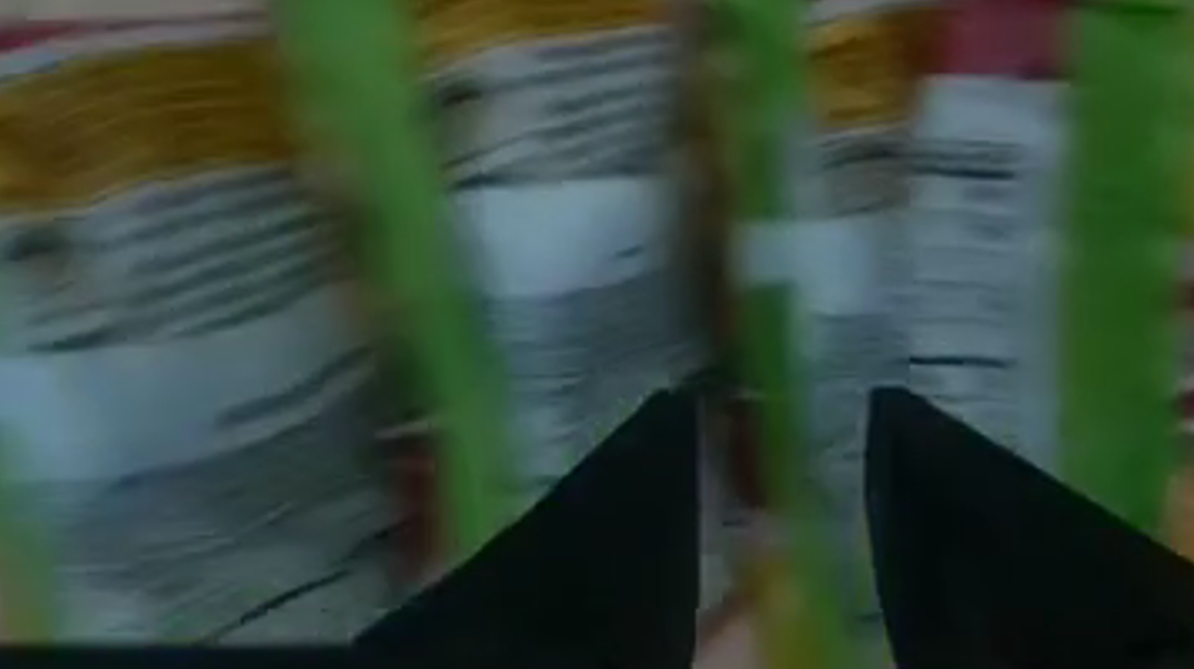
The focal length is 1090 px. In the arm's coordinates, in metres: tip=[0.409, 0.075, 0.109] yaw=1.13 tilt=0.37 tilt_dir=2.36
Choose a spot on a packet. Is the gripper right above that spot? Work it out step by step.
Packet: pixel (483, 51)
Going straight down, the gripper lands at: (680, 350)
Error right in the image ~ -0.035 m
Error up in the image ~ 0.046 m
Image right, in the arm's axes = (cos(yaw), sin(yaw)) = (cos(1.13), sin(1.13)) = (0.427, 0.904)
Image up, in the arm's axes = (-sin(yaw), cos(yaw)) = (-0.904, 0.427)
Move = error right * image right + error up * image up = -0.035 * (0.427, 0.904) + 0.046 * (-0.904, 0.427) = (-0.057, -0.012) m
Target = tip + move = (0.409, 0.075) + (-0.057, -0.012) = (0.352, 0.063) m
Distance to move = sqrt((-0.057)**2 + (-0.012)**2) = 0.058 m
Lined up (within 0.02 m)? 0.058 >= 0.02, so no
